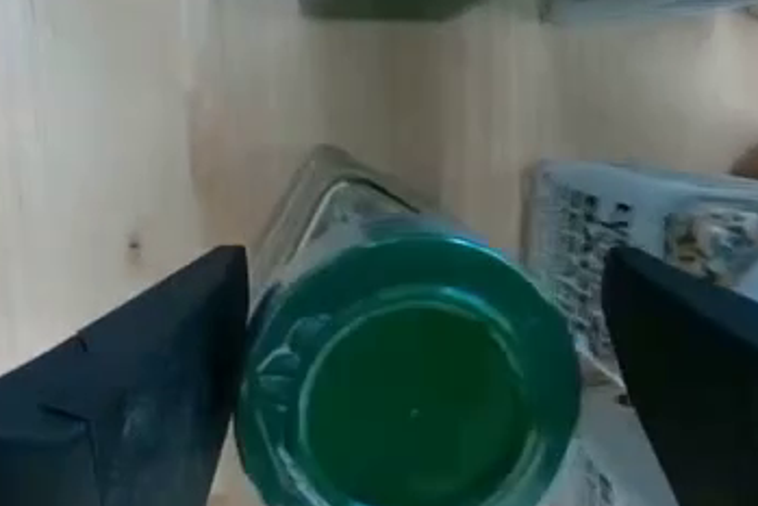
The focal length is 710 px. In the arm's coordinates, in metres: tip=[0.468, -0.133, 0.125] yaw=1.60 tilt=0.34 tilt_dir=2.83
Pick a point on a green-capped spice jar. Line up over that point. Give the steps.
Green-capped spice jar: pixel (411, 391)
Going straight down, the gripper lands at: (430, 273)
Gap right in the picture ≈ -0.008 m
Gap up in the picture ≈ -0.010 m
Picture right, in the arm's axes = (cos(yaw), sin(yaw)) = (cos(1.60), sin(1.60)) = (-0.029, 1.000)
Picture up, in the arm's axes = (-sin(yaw), cos(yaw)) = (-1.000, -0.029)
Move = gap right × picture right + gap up × picture up = -0.008 × (-0.029, 1.000) + (-0.010) × (-1.000, -0.029) = (0.010, -0.008) m
Target = tip + move = (0.468, -0.133) + (0.010, -0.008) = (0.478, -0.141) m
Distance to move = √(0.010² + (-0.008)²) = 0.013 m
Lined up before moving (within 0.02 m)? 0.013 < 0.02, so yes
